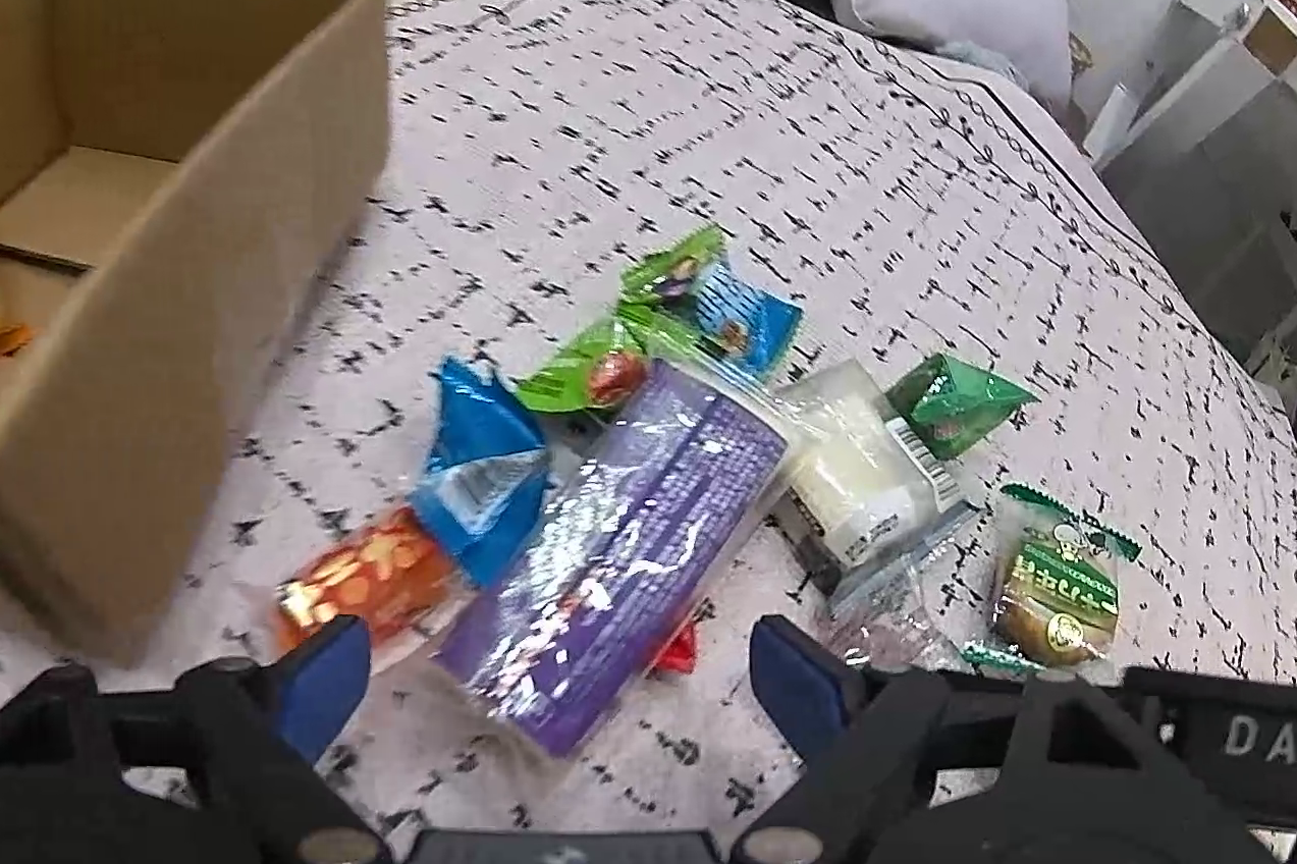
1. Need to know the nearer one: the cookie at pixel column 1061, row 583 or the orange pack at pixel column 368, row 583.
The nearer one is the orange pack.
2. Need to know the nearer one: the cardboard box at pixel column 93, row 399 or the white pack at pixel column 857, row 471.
The nearer one is the cardboard box.
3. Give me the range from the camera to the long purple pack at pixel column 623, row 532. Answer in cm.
Roughly 17.0 cm from the viewpoint.
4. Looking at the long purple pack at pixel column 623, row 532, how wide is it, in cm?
3.9 cm
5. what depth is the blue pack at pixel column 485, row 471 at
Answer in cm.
Its depth is about 18.7 cm.
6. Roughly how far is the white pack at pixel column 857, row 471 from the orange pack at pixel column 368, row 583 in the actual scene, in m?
Best guess: 0.136 m.
